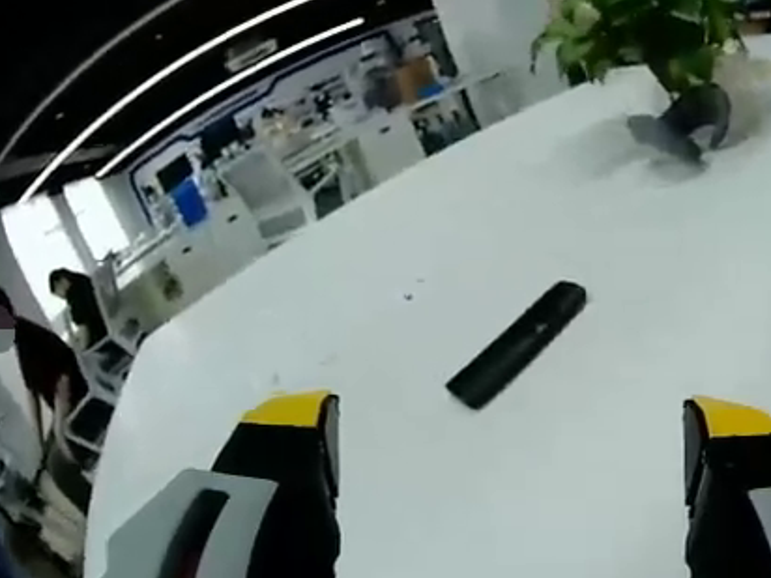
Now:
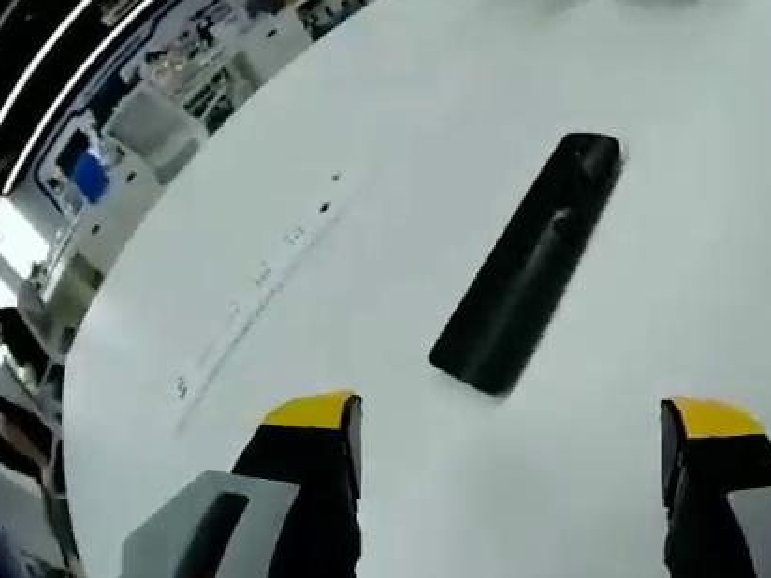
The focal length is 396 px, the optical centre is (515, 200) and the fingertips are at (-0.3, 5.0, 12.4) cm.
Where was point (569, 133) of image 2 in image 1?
[561, 280]
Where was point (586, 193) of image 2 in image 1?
[557, 320]
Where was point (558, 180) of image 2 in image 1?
[545, 308]
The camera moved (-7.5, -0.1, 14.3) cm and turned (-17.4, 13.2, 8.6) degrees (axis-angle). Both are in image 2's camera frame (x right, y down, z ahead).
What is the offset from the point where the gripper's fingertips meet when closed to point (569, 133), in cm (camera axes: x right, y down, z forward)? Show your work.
Same point in image 1: (561, 280)
Lens distortion: small
With the camera's turn undone = (561, 280) rotated by (17.4, -13.2, -8.6) degrees = (471, 158)
Parallax in x = 471 - 569 = -98 px
Pixels from centre = 471 - 515 = -44 px
Depth = (focal length * move right - pixels from centre * move ahead) / parallax = (396 * (-7.5) - (-44) * 14.3) / (-98) = (-2970 - (-629.2)) / (-98) = -2340.8 / (-98) = 23.9 cm
Right of the camera = (x - centre x) * depth / focal length = (569 - 515) * 23.9 / 396 = 3.3 cm
Down from the camera = (y - centre y) * depth / focal length = (133 - 200) * 23.9 / 396 = -4.0 cm
From the fingertips = (right, down, depth) - fingertips = (3.3, -4.0, 23.9) - (-0.3, 5.0, 12.4) = (3.6, -9.0, 11.5) cm
Would closing now pinch that exact spot? no
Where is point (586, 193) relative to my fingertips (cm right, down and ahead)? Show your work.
Same point in image 1: (557, 320)
Lens distortion: small
With the camera's turn undone = (557, 320) rotated by (17.4, -13.2, -8.6) degrees = (473, 196)
Parallax in x = 473 - 586 = -113 px
Pixels from centre = 473 - 515 = -42 px
Depth = (focal length * move right - pixels from centre * move ahead) / parallax = (396 * (-7.5) - (-42) * 14.3) / (-113) = (-2970 - (-600.6)) / (-113) = -2369.4 / (-113) = 21.0 cm
Right of the camera = (x - centre x) * depth / focal length = (586 - 515) * 21.0 / 396 = 3.8 cm
Down from the camera = (y - centre y) * depth / focal length = (193 - 200) * 21.0 / 396 = -0.4 cm
From the fingertips = (right, down, depth) - fingertips = (3.8, -0.4, 21.0) - (-0.3, 5.0, 12.4) = (4.1, -5.4, 8.6) cm
Would closing now pinch that exact spot? no
